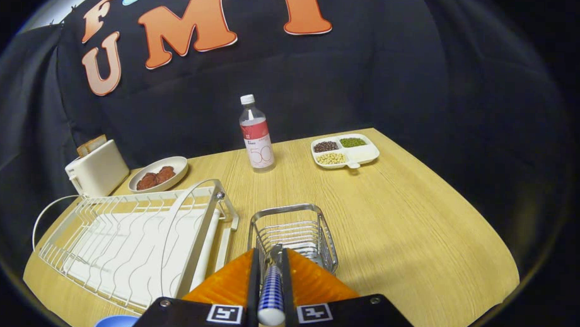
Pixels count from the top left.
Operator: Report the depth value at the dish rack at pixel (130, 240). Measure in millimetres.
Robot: 278 millimetres
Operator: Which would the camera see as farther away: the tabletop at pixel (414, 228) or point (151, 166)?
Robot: point (151, 166)
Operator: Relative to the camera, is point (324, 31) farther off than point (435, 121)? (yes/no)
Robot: no
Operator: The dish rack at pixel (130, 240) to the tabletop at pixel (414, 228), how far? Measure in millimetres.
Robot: 485 millimetres
